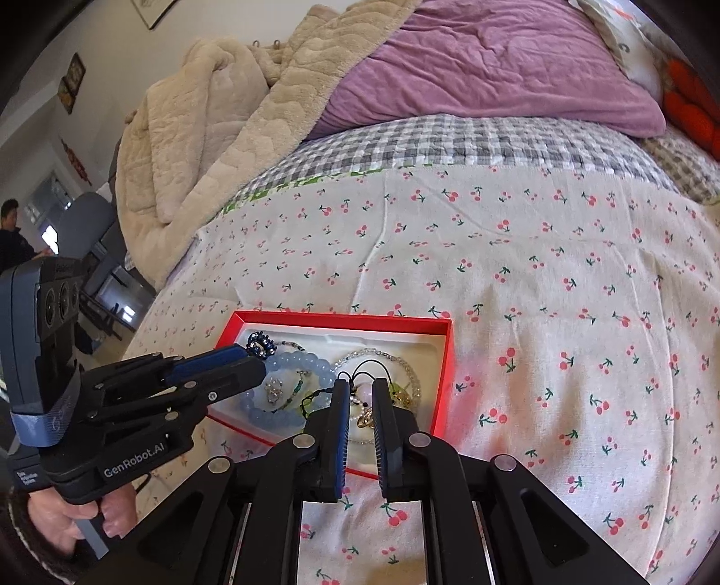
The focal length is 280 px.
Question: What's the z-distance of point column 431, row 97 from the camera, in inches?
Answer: 14.9in

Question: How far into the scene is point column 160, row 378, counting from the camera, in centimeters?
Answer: 14.4cm

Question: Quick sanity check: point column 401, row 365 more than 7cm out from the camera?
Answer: yes

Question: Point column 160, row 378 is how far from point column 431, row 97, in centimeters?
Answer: 56.4cm

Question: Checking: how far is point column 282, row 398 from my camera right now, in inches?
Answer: 7.0in

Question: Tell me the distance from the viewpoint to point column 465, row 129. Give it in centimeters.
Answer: 31.9cm

